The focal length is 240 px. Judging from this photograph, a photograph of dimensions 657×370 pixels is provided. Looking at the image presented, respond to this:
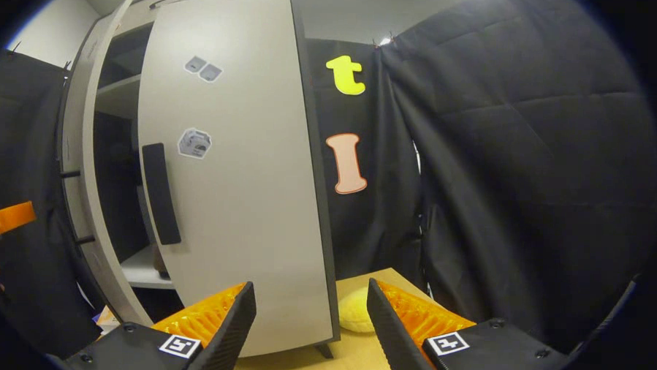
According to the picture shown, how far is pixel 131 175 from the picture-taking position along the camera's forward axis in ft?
1.666

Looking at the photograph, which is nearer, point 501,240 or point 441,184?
point 501,240

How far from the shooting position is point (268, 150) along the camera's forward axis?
29.4cm

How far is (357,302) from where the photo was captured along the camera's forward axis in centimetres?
55.1

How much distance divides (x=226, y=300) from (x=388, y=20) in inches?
64.62

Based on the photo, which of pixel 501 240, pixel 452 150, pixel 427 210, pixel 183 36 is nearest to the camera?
pixel 183 36

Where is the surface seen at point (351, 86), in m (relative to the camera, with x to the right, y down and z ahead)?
(0.129, -0.590, 1.137)

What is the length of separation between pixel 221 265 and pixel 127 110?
509 mm

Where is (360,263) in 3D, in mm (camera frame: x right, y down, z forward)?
(168, 449, 1115)

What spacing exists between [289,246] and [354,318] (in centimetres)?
37.0

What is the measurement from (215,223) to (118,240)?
40.5 centimetres

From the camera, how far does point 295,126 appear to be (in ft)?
1.006

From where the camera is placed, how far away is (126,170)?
476 mm

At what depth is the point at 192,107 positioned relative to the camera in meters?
0.243

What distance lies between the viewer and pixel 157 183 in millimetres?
223

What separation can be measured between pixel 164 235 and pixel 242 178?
0.134 m

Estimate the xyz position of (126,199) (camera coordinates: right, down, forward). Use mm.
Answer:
(-554, 43, 463)

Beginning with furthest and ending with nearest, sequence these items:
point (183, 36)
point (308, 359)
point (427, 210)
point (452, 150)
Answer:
point (427, 210)
point (452, 150)
point (308, 359)
point (183, 36)

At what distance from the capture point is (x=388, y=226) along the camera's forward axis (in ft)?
3.768

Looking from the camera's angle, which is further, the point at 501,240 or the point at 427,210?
the point at 427,210

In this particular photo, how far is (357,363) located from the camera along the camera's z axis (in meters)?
0.393

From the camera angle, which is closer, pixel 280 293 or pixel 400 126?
pixel 280 293

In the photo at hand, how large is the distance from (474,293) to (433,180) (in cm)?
61.3
